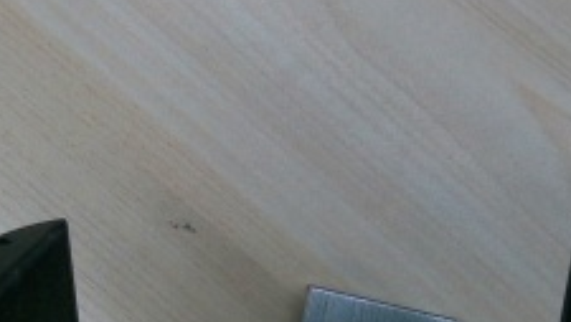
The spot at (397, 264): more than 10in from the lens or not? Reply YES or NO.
NO
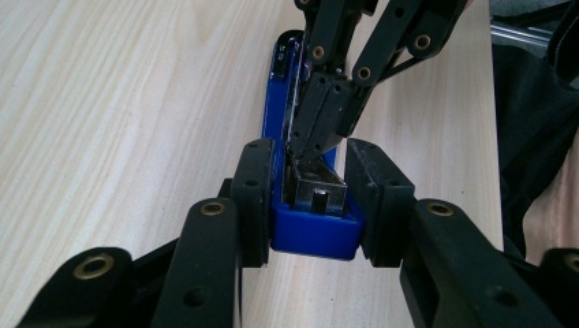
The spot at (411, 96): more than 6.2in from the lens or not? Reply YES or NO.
YES
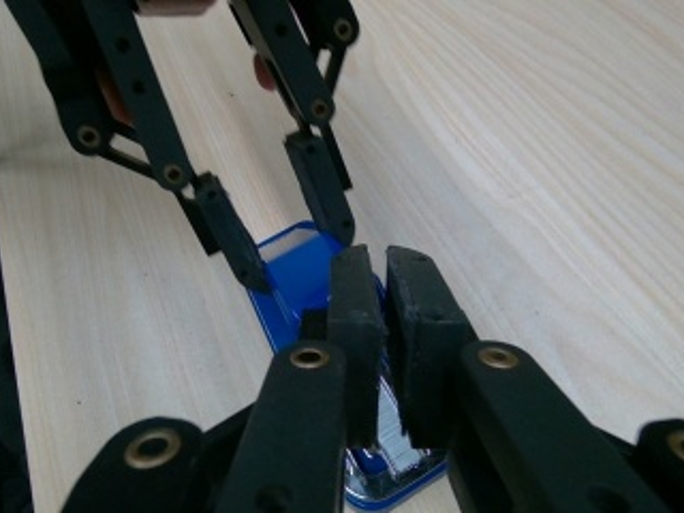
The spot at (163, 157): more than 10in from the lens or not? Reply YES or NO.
NO
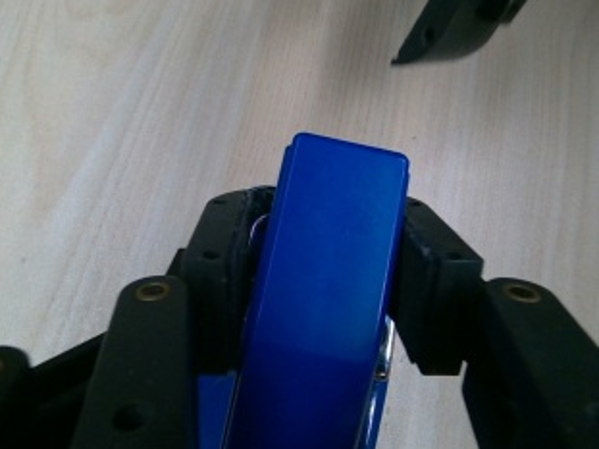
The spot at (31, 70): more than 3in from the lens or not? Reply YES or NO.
YES
